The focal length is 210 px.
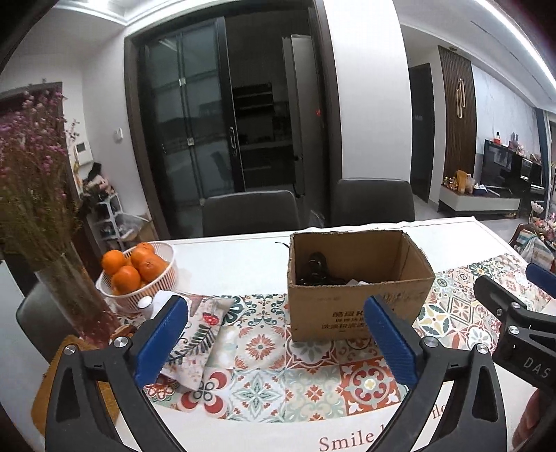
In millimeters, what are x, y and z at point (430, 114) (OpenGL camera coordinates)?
(2148, 1690, -2015)

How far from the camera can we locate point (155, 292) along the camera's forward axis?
0.446 m

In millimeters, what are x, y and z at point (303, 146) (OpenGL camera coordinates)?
(215, 699, -1558)

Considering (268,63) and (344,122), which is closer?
(344,122)

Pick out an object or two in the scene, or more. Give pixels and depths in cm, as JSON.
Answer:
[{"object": "patterned cloth pouch", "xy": [198, 334], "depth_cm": 33.4}, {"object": "open cardboard box", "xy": [354, 306], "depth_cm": 29.2}]

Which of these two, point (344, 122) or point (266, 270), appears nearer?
point (266, 270)

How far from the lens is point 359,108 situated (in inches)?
46.43

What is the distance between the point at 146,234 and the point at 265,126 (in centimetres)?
184.5

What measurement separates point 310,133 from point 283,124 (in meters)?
1.059

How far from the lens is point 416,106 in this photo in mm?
2319

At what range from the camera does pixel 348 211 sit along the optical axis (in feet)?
2.848

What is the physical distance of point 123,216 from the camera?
1472 millimetres

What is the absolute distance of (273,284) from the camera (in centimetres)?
50.8

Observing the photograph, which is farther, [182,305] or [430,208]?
[430,208]

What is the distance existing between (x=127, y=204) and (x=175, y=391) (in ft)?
5.855

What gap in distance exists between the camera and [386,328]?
0.273ft

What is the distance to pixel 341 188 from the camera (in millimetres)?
862

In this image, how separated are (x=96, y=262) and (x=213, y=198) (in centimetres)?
158.4
